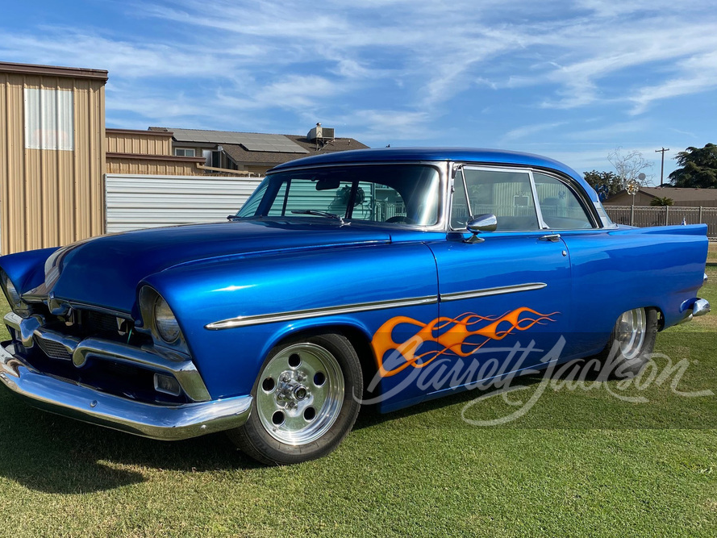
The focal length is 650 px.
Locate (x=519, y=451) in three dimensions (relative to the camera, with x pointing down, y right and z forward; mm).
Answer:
(883, 781, 3177)

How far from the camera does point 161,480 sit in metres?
2.75

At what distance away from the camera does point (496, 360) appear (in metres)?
3.66

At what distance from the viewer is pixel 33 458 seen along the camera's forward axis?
115 inches

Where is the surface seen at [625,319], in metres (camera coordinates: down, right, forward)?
(0.36, 1.91, 4.71)

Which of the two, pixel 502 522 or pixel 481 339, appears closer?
pixel 502 522

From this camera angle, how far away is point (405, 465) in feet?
9.72

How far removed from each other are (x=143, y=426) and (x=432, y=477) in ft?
4.07

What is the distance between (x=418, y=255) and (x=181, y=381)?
1330 millimetres

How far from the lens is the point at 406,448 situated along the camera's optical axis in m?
3.17

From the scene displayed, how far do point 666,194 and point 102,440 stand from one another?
169ft

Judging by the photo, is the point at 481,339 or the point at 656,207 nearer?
the point at 481,339

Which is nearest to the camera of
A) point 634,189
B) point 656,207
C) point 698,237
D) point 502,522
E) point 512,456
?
point 502,522

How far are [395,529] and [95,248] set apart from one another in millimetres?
1873

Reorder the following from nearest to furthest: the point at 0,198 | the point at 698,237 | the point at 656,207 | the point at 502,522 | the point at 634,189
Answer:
the point at 502,522 < the point at 698,237 < the point at 0,198 < the point at 656,207 < the point at 634,189

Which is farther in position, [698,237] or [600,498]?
[698,237]

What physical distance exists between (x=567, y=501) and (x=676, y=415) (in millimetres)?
1516

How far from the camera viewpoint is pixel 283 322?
269cm

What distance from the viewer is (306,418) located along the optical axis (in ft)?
9.95

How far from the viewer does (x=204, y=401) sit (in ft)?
8.35

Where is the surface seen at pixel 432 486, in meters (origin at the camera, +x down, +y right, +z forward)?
(0.92, 0.31, 2.75)

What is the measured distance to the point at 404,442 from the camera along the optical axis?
325 cm

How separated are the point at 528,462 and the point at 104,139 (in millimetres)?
12753
